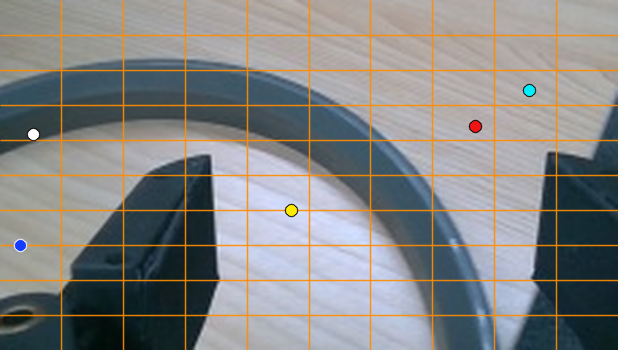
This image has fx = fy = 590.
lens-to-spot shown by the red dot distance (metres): 0.217
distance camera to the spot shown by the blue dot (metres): 0.212
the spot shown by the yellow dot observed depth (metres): 0.205
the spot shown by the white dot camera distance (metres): 0.243
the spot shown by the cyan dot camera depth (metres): 0.225
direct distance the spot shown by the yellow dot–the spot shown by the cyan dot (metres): 0.104
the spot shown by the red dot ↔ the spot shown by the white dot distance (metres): 0.176
